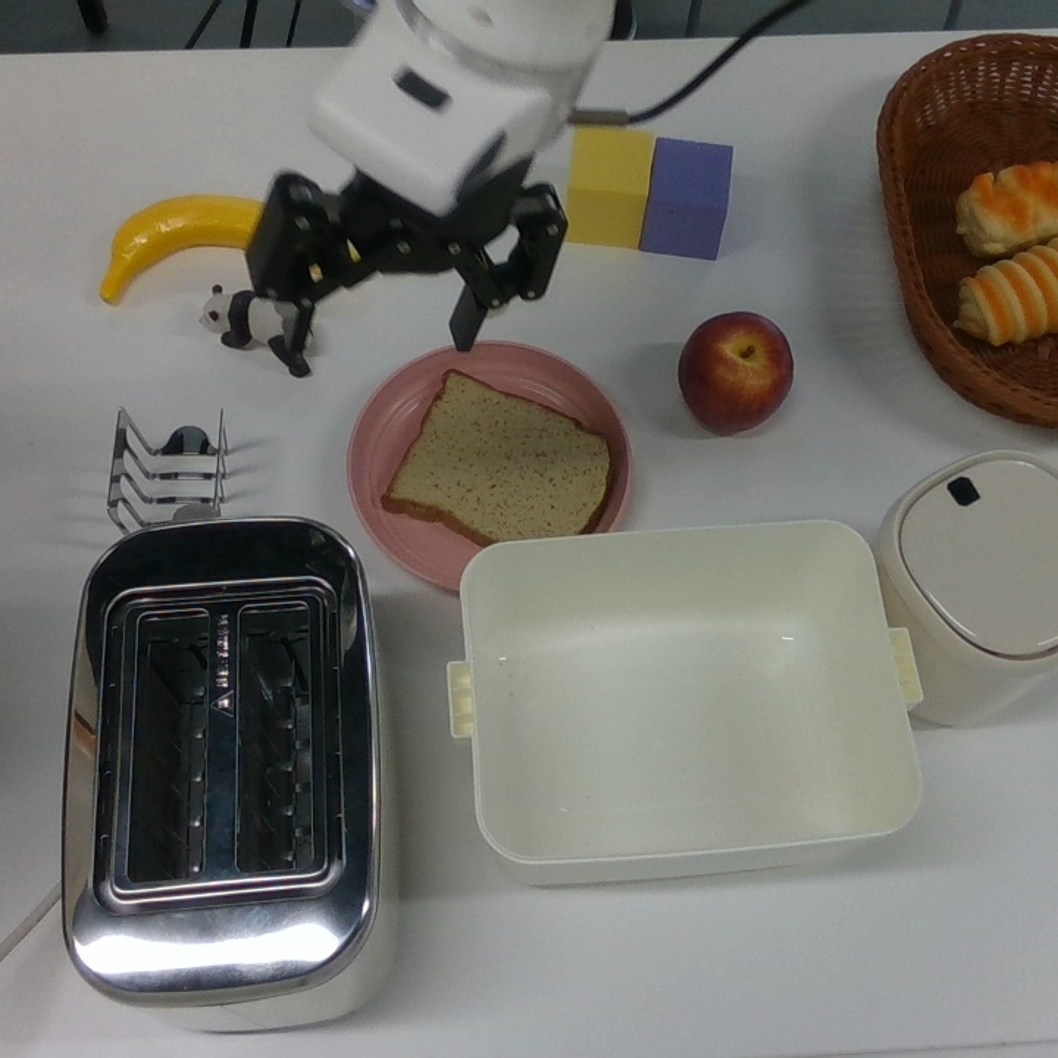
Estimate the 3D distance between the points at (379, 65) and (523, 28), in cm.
5.6
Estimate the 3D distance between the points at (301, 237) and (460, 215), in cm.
7.6
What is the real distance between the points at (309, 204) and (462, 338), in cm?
13.6
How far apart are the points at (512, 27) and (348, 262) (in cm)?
16.2
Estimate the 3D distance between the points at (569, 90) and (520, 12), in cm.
5.0
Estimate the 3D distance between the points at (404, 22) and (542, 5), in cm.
5.7
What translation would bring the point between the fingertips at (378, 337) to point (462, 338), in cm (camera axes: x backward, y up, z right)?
-0.8, 0.0, 4.4
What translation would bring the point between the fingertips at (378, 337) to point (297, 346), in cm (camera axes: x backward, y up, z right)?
2.9, -0.9, -3.7
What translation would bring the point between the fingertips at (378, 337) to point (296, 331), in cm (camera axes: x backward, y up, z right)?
3.8, -0.3, -3.6
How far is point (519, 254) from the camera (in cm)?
67.7
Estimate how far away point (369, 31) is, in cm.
50.0
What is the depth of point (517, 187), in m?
0.583
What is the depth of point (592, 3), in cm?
49.3
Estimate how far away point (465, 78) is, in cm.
50.0
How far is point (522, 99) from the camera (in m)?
0.504
